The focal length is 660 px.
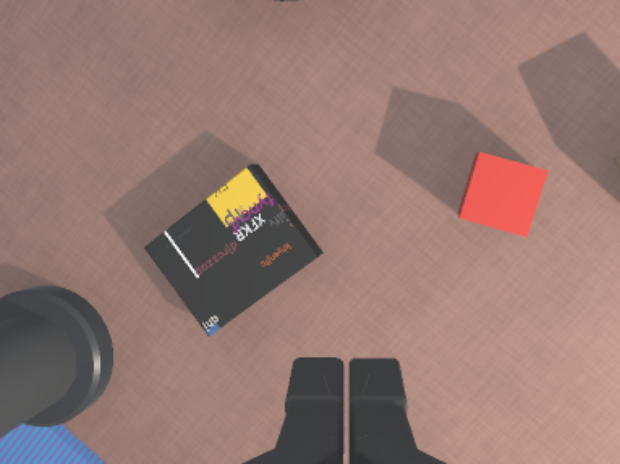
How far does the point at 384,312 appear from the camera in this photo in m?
0.40

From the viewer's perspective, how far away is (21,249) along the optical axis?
1.439 ft

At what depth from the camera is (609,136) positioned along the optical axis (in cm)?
36.3

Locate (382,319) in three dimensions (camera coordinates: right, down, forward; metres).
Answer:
(0.044, 0.053, 0.398)

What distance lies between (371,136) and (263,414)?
187 millimetres

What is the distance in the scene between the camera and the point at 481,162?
342 mm

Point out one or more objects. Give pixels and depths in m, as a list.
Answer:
- box [233,249]: 0.388 m
- cube [502,193]: 0.342 m

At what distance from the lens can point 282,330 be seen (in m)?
0.41

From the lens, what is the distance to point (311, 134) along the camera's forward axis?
394 mm

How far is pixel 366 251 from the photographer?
39.5 centimetres

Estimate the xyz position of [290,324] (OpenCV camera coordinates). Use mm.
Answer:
(-12, 57, 409)

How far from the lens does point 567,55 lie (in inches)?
14.28
